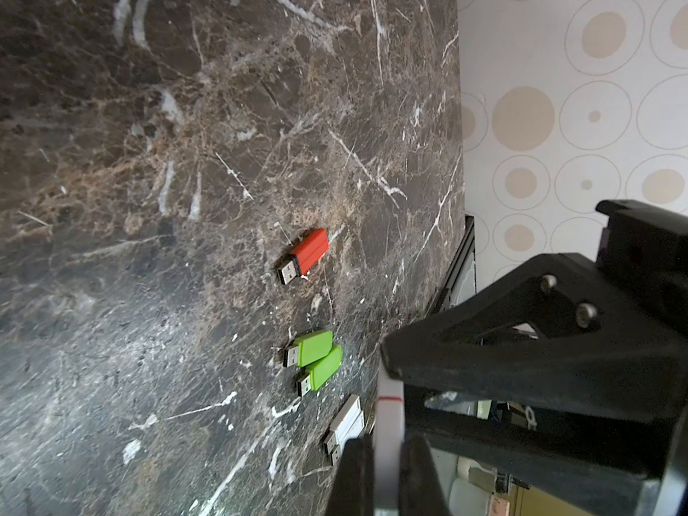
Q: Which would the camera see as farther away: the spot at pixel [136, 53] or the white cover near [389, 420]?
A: The spot at pixel [136, 53]
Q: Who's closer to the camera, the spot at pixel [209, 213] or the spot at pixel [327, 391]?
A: The spot at pixel [209, 213]
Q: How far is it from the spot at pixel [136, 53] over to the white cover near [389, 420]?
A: 17cm
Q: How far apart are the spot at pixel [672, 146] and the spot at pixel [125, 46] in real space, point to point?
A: 72cm
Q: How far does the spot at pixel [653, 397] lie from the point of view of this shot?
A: 9cm
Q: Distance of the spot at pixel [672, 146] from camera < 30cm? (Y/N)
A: N
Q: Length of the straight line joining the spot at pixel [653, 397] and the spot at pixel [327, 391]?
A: 26cm
